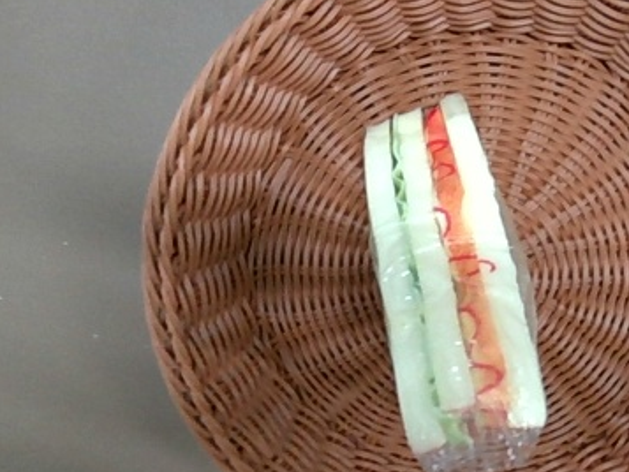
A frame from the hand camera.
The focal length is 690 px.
**How far does the spot at (136,164) lie from the point of view of this shot?**
~35.3 cm.

**How far does the spot at (62,462) lie from the point of view of this shot?**
~38.5 cm.

**How far does the spot at (575,247) lie from the point of view of this shot?**
~31.3 cm.

**How far does the spot at (353,405) lie from the point of view of this shot?**
~34.6 cm.

**How far does the spot at (177,258) lie from the point of view of this shot?**
~30.5 cm.

**How far does the spot at (423,6) lie from the point of view of this shot?**
~29.2 cm.

